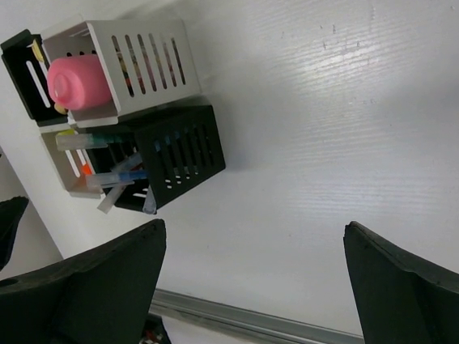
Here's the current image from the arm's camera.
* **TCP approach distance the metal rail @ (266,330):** 60 millimetres.
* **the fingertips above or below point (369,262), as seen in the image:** Above.
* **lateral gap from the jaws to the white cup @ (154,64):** Left 98 millimetres.
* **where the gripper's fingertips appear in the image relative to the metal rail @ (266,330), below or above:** Above.
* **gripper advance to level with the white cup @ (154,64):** 190 millimetres.
